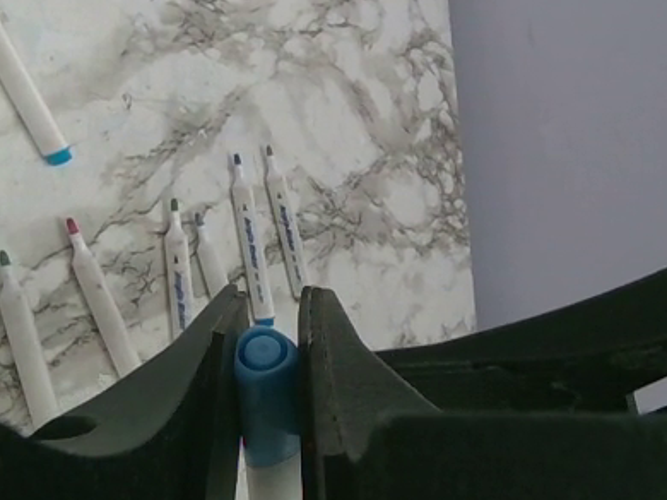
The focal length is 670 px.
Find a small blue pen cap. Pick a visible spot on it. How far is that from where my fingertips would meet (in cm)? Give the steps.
Where the fingertips would meet: at (274, 301), depth ≈ 14.9 cm
Small blue pen cap: at (264, 363), depth ≈ 11.8 cm
Ahead = object depth − fingertip depth = 11.8 − 14.9 = -3.1 cm
Right of the fingertips ≈ 0.0 cm
Down from the fingertips ≈ 0.7 cm
Straight-line distance = √(ahead² + right² + down²) = √((-3.1)² + 0.0² + 0.7²) = 3.2 cm
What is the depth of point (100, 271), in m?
0.33
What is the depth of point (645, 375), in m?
0.17
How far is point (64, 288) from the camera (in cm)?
32.0
